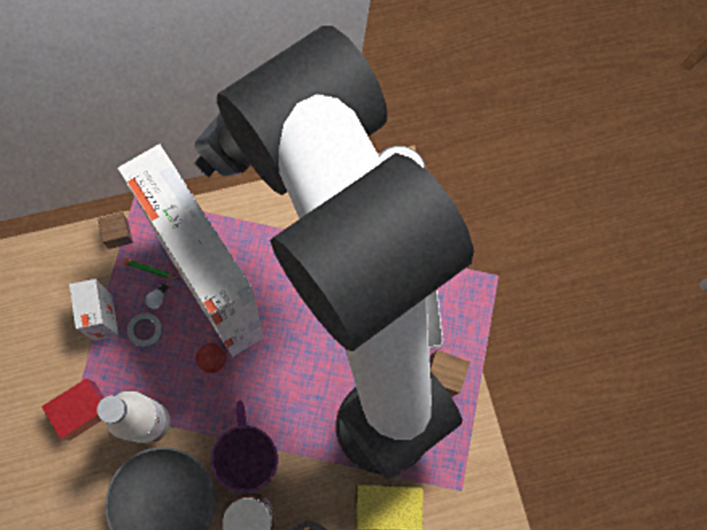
Query: camera to the bottle at 134,418 longer than camera to the block at 115,231? True or false?
Result: false
Query: am i right that the sponge at 388,508 is further from camera than the spot at 421,132
True or false?
Result: false
Query: Between the spot at 350,459 and the box at 195,248, which is at greater depth? Reply in plain English.
Result: The spot at 350,459 lies farther out.
Query: Is the spot at 393,149 at less than 220 cm from the camera? True or false?
Result: true
